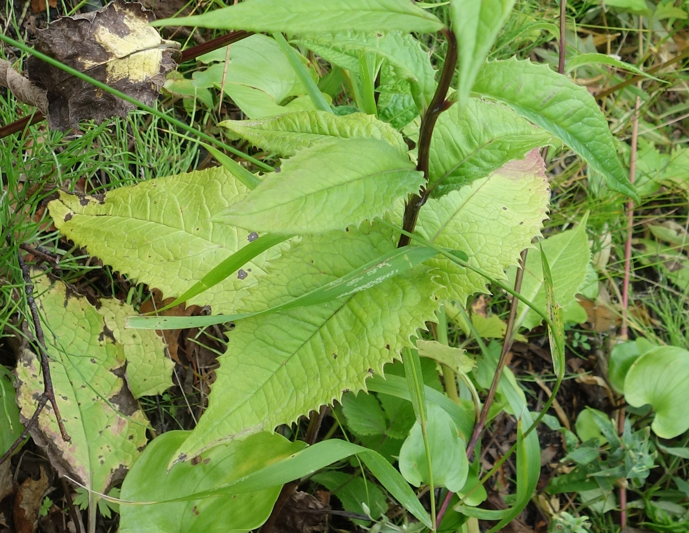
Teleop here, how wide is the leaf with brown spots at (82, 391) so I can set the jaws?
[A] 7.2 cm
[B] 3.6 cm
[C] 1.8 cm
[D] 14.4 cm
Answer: [A]
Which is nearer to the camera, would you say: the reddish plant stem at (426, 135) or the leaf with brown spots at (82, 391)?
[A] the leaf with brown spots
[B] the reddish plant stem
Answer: [B]
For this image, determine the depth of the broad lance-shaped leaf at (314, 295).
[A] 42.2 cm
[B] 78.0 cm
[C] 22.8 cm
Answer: [A]
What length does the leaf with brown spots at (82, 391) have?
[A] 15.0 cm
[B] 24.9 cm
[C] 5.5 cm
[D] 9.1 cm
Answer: [A]
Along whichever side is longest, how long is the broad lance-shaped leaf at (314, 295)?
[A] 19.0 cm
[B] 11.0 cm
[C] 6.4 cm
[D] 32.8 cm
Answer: [A]
